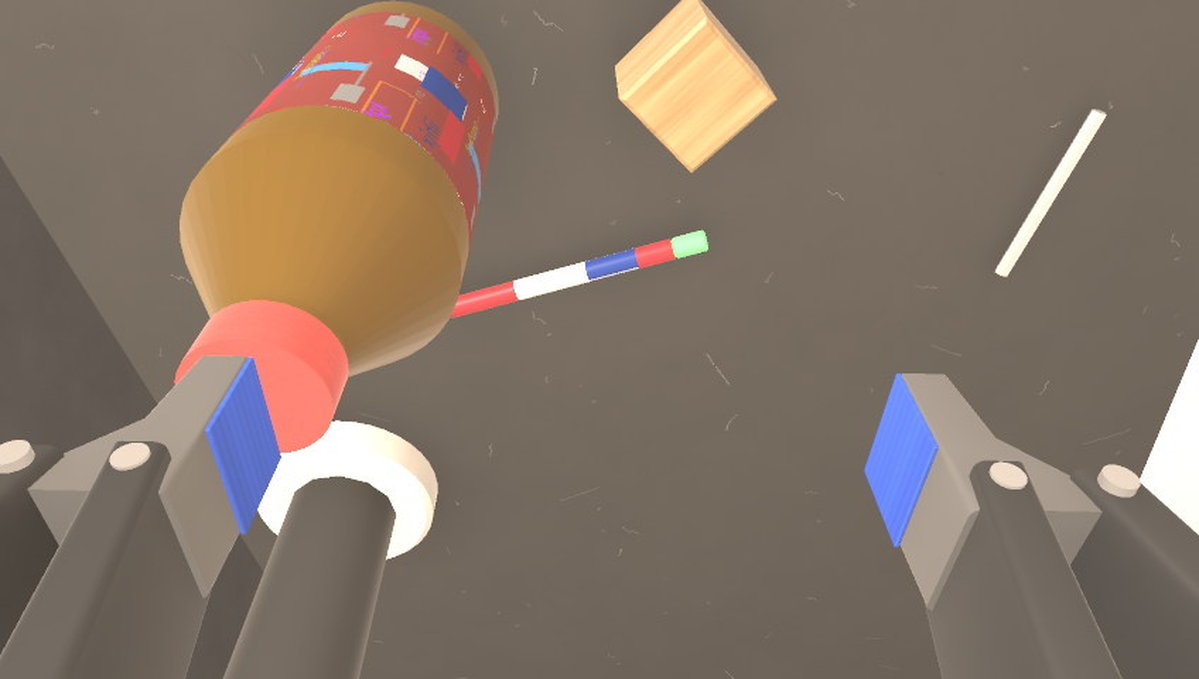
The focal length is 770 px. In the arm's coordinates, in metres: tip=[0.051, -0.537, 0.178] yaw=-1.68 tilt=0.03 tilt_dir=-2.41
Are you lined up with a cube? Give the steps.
Cube: at (692, 84)
Going straight down, the gripper lands at: (575, 60)
Offset right in the picture ≈ 0.038 m
Offset up in the picture ≈ 0.004 m
Picture right, in the arm's axes = (cos(yaw), sin(yaw)) = (cos(-1.68), sin(-1.68)) = (-0.109, -0.994)
Picture up, in the arm's axes = (-sin(yaw), cos(yaw)) = (0.994, -0.109)
Move = offset right × picture right + offset up × picture up = 0.038 × (-0.109, -0.994) + 0.004 × (0.994, -0.109) = (0.000, -0.038) m
New position = tip + move = (0.051, -0.537) + (0.000, -0.038) = (0.051, -0.575) m
Length of the move = √(0.000² + (-0.038)²) = 0.038 m
Lined up (within 0.02 m)? 0.038 ≥ 0.02, so no
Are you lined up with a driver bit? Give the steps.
Driver bit: at (1051, 191)
Going straight down, the gripper lands at: (575, 60)
Offset right in the picture ≈ 0.194 m
Offset up in the picture ≈ -0.046 m
Picture right, in the arm's axes = (cos(yaw), sin(yaw)) = (cos(-1.68), sin(-1.68)) = (-0.109, -0.994)
Picture up, in the arm's axes = (-sin(yaw), cos(yaw)) = (0.994, -0.109)
Move = offset right × picture right + offset up × picture up = 0.194 × (-0.109, -0.994) + (-0.046) × (0.994, -0.109) = (-0.067, -0.188) m
New position = tip + move = (0.051, -0.537) + (-0.067, -0.188) = (-0.016, -0.725) m
Length of the move = √((-0.067)² + (-0.188)²) = 0.200 m
Lined up (within 0.02 m)? 0.200 ≥ 0.02, so no
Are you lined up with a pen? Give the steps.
Pen: at (581, 273)
Going straight down, the gripper lands at: (575, 60)
Offset right in the picture ≈ 0.005 m
Offset up in the picture ≈ -0.087 m
Picture right, in the arm's axes = (cos(yaw), sin(yaw)) = (cos(-1.68), sin(-1.68)) = (-0.109, -0.994)
Picture up, in the arm's axes = (-sin(yaw), cos(yaw)) = (0.994, -0.109)
Move = offset right × picture right + offset up × picture up = 0.005 × (-0.109, -0.994) + (-0.087) × (0.994, -0.109) = (-0.087, 0.005) m
New position = tip + move = (0.051, -0.537) + (-0.087, 0.005) = (-0.036, -0.532) m
Length of the move = √((-0.087)² + 0.005²) = 0.087 m
Lined up (within 0.02 m)? 0.087 ≥ 0.02, so no
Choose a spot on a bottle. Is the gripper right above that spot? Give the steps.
Bottle: at (342, 210)
Going straight down, the gripper lands at: (575, 60)
Offset right in the picture ≈ -0.051 m
Offset up in the picture ≈ 0.006 m (as if seen from straight overhead; perspective puts the point's pixel below the landing spot)
Picture right, in the arm's axes = (cos(yaw), sin(yaw)) = (cos(-1.68), sin(-1.68)) = (-0.109, -0.994)
Picture up, in the arm's axes = (-sin(yaw), cos(yaw)) = (0.994, -0.109)
Move = offset right × picture right + offset up × picture up = -0.051 × (-0.109, -0.994) + 0.006 × (0.994, -0.109) = (0.012, 0.050) m
New position = tip + move = (0.051, -0.537) + (0.012, 0.050) = (0.063, -0.487) m
Length of the move = √(0.012² + 0.050²) = 0.051 m
Lined up (within 0.02 m)? 0.051 ≥ 0.02, so no
